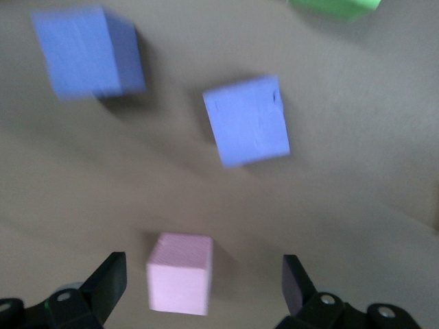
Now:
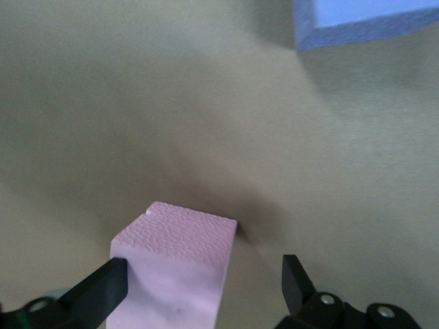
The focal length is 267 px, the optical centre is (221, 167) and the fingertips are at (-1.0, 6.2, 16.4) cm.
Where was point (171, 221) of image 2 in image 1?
[174, 246]
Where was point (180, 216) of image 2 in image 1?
[179, 241]
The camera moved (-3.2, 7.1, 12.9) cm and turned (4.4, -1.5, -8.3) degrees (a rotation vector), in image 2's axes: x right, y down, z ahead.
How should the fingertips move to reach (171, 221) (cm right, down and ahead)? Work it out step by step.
In image 1: (174, 246)
Lens distortion: small
Corrected for the turn = (174, 246) rotated by (-4.4, 1.5, 8.3) degrees = (167, 261)
Shift in y = 261 - 221 = 40 px
Pixels from centre = 261 - 167 = 94 px
Depth = (focal length · move down - pixels from centre · move ahead) / shift = (267 · 7.1 - 94 · 12.9) / 40 = (1895.7 - 1212.6) / 40 = 683.1 / 40 = 17.1 cm
Right of the camera = (x - centre x) · depth / focal length = (171 - 221) · 17.1 / 267 = -3.2 cm
Down from the camera = (y - centre y) · depth / focal length = (221 - 167) · 17.1 / 267 = 3.5 cm
Offset = (right, down, depth) - fingertips = (-3.2, 3.5, 17.1) - (-1.0, 6.2, 16.4) = (-2.2, -2.7, 0.7) cm
Between the fingers? no
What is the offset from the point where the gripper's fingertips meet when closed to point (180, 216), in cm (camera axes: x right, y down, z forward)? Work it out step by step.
In image 1: (179, 241)
Lens distortion: small
Corrected for the turn = (179, 241) rotated by (-4.4, 1.5, 8.3) degrees = (173, 257)
Shift in y = 257 - 216 = 41 px
Pixels from centre = 257 - 167 = 90 px
Depth = (focal length · move down - pixels from centre · move ahead) / shift = (267 · 7.1 - 90 · 12.9) / 41 = (1895.7 - 1161) / 41 = 734.7 / 41 = 17.9 cm
Right of the camera = (x - centre x) · depth / focal length = (180 - 221) · 17.9 / 267 = -2.7 cm
Down from the camera = (y - centre y) · depth / focal length = (216 - 167) · 17.9 / 267 = 3.3 cm
Offset = (right, down, depth) - fingertips = (-2.7, 3.3, 17.9) - (-1.0, 6.2, 16.4) = (-1.7, -2.9, 1.5) cm
Between the fingers? no
